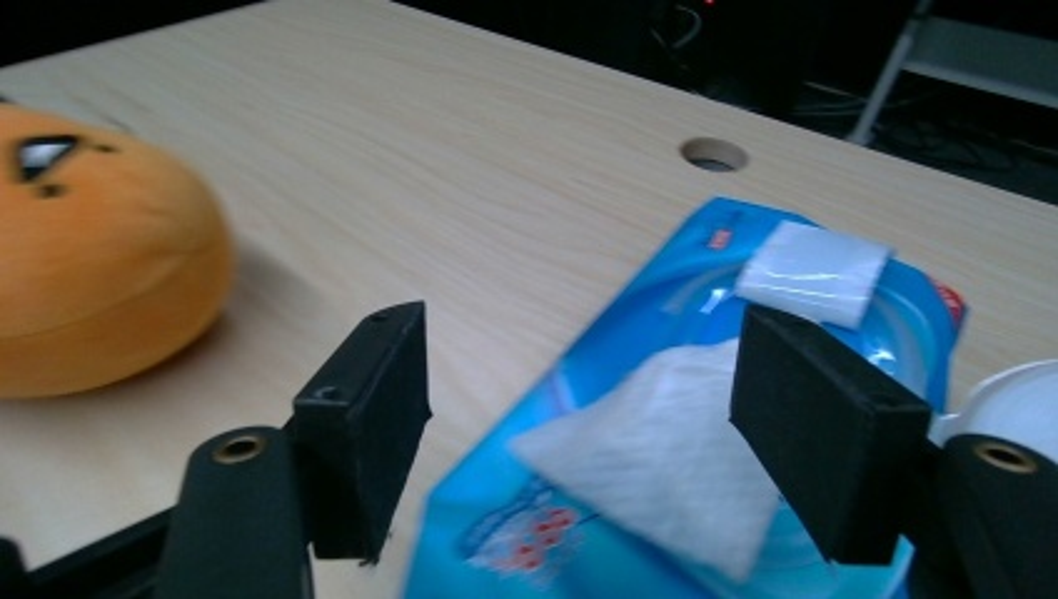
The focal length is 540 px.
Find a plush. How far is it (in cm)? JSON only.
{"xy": [116, 240], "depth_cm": 19.8}
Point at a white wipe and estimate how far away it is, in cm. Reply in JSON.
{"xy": [814, 268], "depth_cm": 18.0}
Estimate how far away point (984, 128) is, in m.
1.796
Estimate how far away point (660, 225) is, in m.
0.332
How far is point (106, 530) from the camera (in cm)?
19.8
